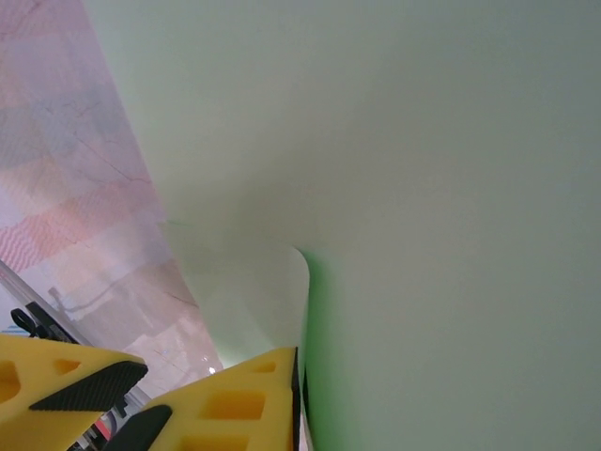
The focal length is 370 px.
Need the farther of the spot at pixel 527,418 and the spot at pixel 115,123 from the camera. the spot at pixel 115,123
So how far away from us is the spot at pixel 130,303 in this picture? around 18.7cm
Of the spot at pixel 48,274 and the spot at pixel 91,90, which one is farther from the camera? the spot at pixel 48,274
how far the spot at pixel 527,418 from the spot at pixel 91,90 around 12.8cm
Is it the case that the spot at pixel 38,123 is closer to the camera than the spot at pixel 103,41? True or false? false
How far is it from the spot at pixel 48,274 over to the spot at pixel 103,41? around 28.1cm
